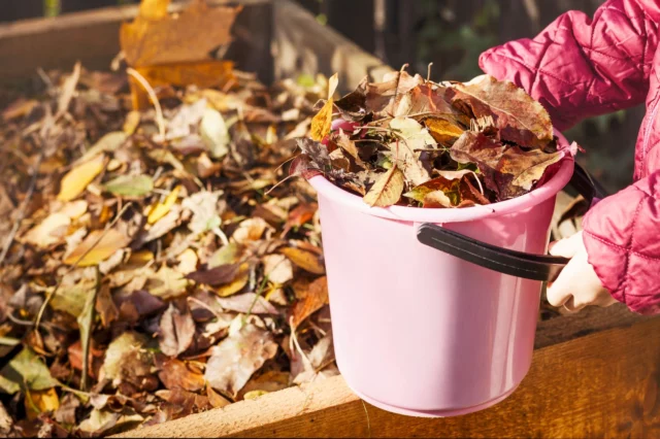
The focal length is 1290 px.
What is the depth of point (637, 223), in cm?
111.4
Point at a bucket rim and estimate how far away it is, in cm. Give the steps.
Position in the image: (452, 213)
Opposite edges: (318, 193), (567, 182)
Size in pixels = sqrt((567 - 318)^2 + (193 - 182)^2) = 249 px
Actual size: about 21.8 cm
Depth = focal length * actual size / size in pixels = 1290 * 21.8 / 249 = 112.9 cm
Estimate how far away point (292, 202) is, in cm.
167.7
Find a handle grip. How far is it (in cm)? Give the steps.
Position in the image: (507, 256)
Opposite edges: (423, 243), (604, 196)
Size in pixels = sqrt((604 - 423)^2 + (243 - 196)^2) = 187 px
Actual size: about 16.3 cm
Depth = focal length * actual size / size in pixels = 1290 * 16.3 / 187 = 112.4 cm
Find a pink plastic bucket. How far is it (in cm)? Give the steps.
Position in the image: (431, 301)
Opposite edges: (332, 324), (540, 282)
Size in pixels = sqrt((540 - 332)^2 + (324 - 282)^2) = 212 px
Actual size: about 19.7 cm
Depth = focal length * actual size / size in pixels = 1290 * 19.7 / 212 = 119.9 cm
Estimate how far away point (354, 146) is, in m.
1.189
